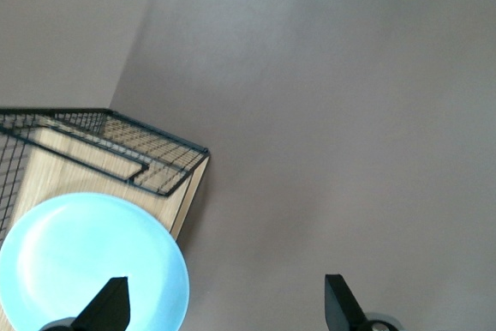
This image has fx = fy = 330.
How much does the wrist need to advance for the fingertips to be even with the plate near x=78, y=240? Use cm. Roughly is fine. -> 16 centimetres.
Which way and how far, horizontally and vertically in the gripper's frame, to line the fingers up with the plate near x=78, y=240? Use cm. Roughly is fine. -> Left by 15 centimetres and down by 4 centimetres.
